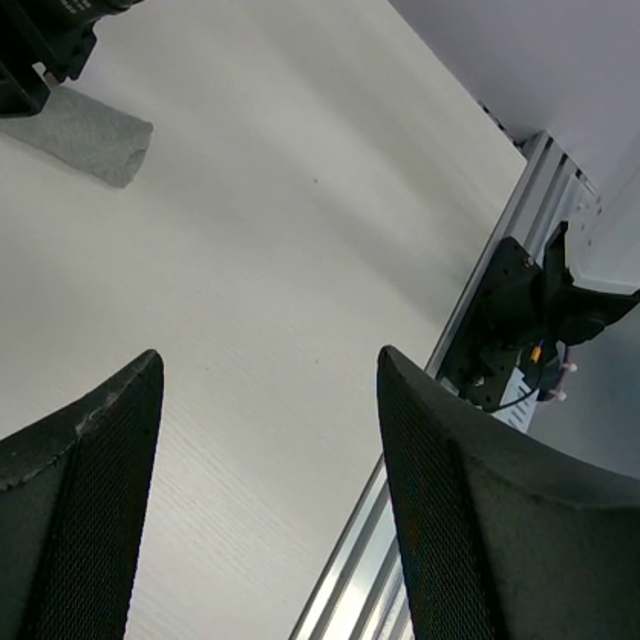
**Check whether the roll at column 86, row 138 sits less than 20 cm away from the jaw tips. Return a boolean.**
False

